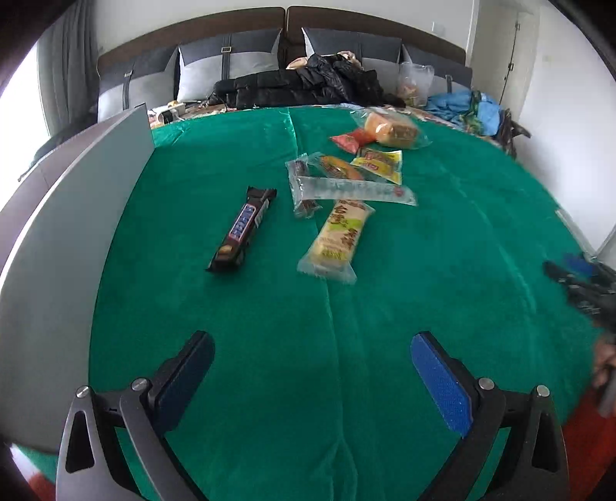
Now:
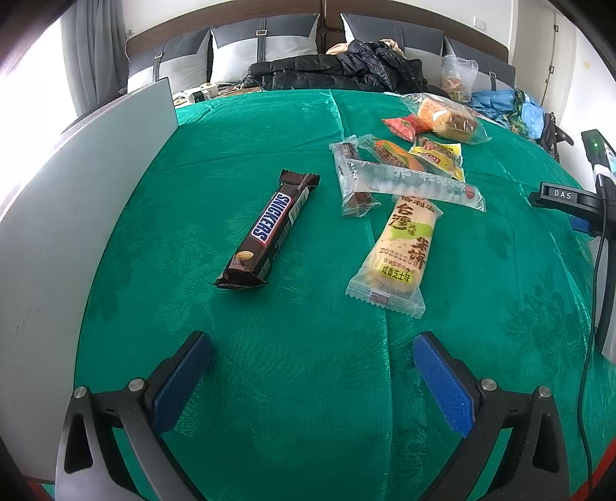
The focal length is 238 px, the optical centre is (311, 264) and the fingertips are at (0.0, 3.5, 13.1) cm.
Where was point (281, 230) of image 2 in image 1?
[249, 231]
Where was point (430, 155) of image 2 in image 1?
[370, 164]
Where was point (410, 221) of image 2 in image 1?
[343, 217]
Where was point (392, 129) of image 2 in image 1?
[339, 145]
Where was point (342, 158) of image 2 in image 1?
[292, 175]
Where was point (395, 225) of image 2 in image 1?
[332, 221]
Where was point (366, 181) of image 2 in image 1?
[310, 192]
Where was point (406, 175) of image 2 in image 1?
[341, 184]
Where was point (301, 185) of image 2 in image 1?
[263, 198]
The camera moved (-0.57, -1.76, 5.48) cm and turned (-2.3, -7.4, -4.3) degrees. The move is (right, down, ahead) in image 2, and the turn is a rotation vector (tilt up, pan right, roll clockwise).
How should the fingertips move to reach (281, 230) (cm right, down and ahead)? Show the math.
Match in image 1: (249, 231)
Lens distortion: too large to triangulate
Estimated depth ~ 14.4 cm
Right of the camera = (x - centre x) * depth / focal length = (281 - 311) * 14.4 / 238 = -1.8 cm
Down from the camera = (y - centre y) * depth / focal length = (230 - 264) * 14.4 / 238 = -2.1 cm
Offset = (right, down, depth) - fingertips = (-1.8, -2.1, 14.4) - (0.0, 3.5, 13.1) = (-1.8, -5.6, 1.3) cm
Is that point where the fingertips would close? no
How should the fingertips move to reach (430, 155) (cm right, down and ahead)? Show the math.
Match in image 1: (370, 164)
Lens distortion: too large to triangulate
Estimated depth ~ 21.7 cm
Right of the camera ~ 13.1 cm
Down from the camera ~ -11.9 cm
Offset = (right, down, depth) - fingertips = (13.1, -11.9, 21.7) - (0.0, 3.5, 13.1) = (13.1, -15.4, 8.6) cm
Is that point where the fingertips would close? no
